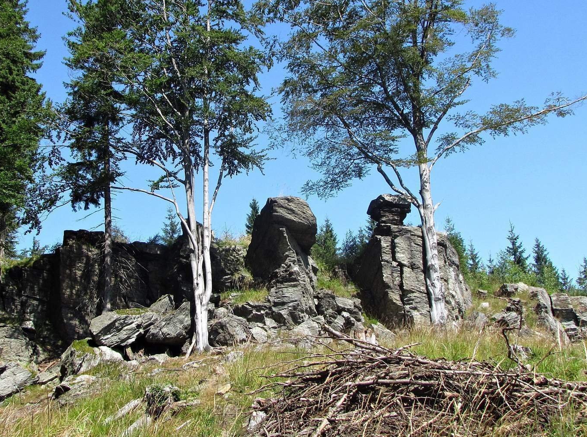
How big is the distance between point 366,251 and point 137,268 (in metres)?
10.5

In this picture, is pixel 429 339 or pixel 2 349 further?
pixel 2 349

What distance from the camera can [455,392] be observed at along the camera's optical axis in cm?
489

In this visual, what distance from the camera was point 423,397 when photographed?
4.98m

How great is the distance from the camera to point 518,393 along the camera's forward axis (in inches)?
192

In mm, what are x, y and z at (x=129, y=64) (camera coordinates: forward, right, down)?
(18395, -6193, -5815)

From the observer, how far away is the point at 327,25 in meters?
22.1

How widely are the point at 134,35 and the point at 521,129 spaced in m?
16.2

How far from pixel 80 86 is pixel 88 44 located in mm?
1565

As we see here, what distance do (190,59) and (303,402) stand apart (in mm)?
17206

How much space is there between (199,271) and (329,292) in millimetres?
6014

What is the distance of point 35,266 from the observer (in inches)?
784

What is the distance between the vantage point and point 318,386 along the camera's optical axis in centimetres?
535

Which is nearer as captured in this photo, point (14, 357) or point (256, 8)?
point (14, 357)

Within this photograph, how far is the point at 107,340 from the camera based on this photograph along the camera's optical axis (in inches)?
654

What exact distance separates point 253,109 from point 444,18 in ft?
29.0

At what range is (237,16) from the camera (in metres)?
20.5

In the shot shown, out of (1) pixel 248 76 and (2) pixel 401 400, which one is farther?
(1) pixel 248 76

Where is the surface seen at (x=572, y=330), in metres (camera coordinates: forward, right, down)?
(18.01, 9.61, 3.83)

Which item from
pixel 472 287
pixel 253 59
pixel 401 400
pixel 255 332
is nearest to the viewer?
pixel 401 400

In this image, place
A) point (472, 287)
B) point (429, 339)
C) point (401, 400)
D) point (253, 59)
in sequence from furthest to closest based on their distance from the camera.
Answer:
point (472, 287), point (253, 59), point (429, 339), point (401, 400)

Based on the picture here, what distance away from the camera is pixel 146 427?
6.05 metres

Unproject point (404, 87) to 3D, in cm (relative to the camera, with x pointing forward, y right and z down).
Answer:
(2117, 462, -553)
